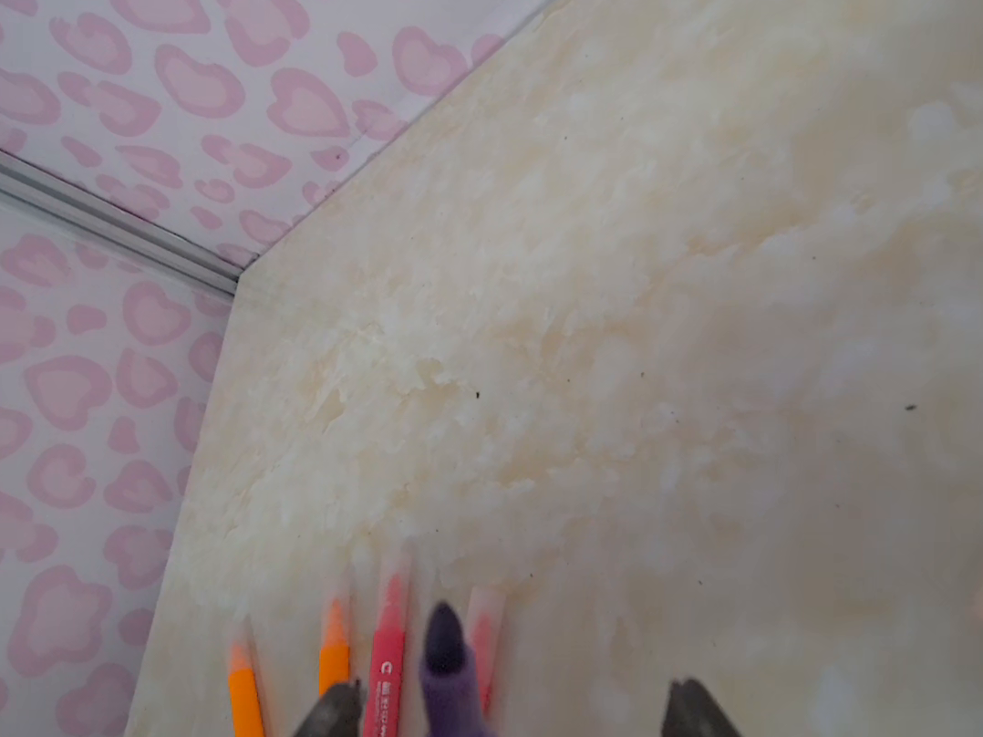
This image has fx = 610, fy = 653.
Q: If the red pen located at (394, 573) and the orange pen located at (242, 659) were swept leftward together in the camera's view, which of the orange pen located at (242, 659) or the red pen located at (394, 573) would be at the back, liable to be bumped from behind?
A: The red pen
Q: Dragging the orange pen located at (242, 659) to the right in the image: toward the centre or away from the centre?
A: Toward the centre
